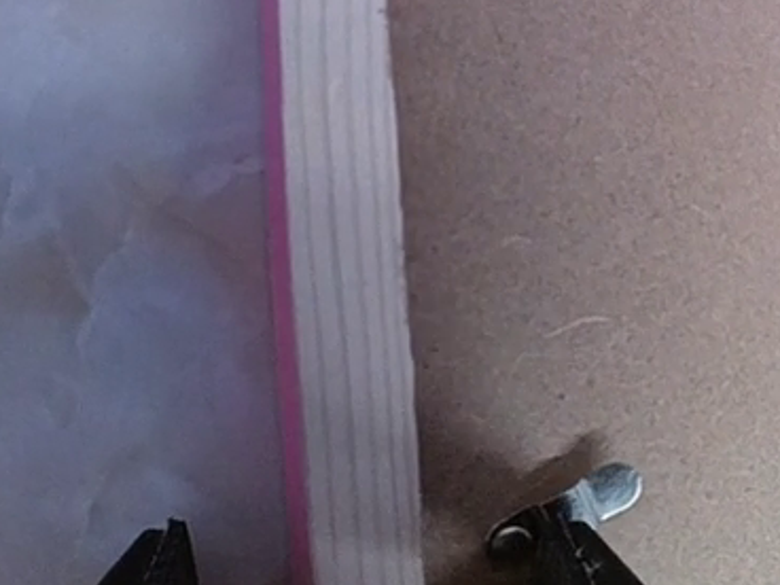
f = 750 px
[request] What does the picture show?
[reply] A close-up of a brown speckled surface with a small shiny metal piece near dark gripper tips, beside a white ridged strip with a pink edge and a bluish-grey area.
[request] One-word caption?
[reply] Gripping
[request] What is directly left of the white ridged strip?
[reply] A thin pink strip
[request] Where does the metal clip seen at (594, 494) sit laterally compared with the fingertips?
[reply] right: 3.7 cm
